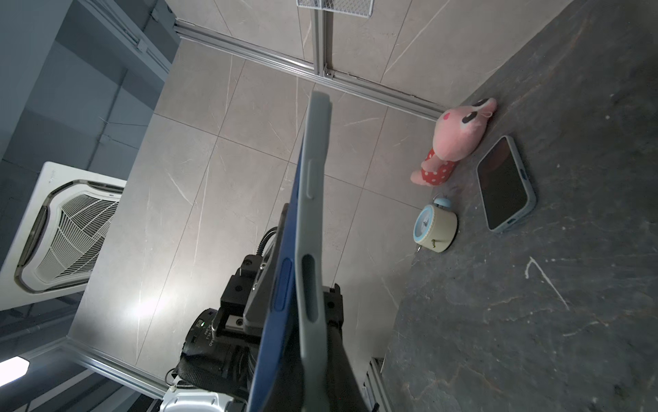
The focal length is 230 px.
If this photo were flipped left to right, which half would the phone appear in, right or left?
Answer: Left
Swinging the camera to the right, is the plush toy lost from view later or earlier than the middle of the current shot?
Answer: Later
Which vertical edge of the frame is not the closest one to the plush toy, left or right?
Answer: Left
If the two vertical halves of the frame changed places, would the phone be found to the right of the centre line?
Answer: No
